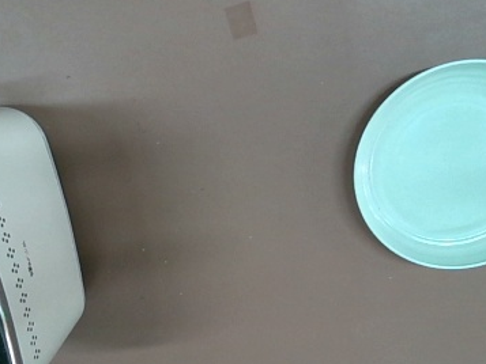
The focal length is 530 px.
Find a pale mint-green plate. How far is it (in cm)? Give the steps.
Pixel: (466, 156)
Edges: (464, 60), (464, 268)
Span in pixels = 268 - 60 = 208 px
Real span: about 20.0 cm
Depth = focal length * real span / span in pixels = 530 * 20.0 / 208 = 51.0 cm
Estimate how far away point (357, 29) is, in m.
0.483
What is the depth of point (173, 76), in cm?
51.2
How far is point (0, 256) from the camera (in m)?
0.404
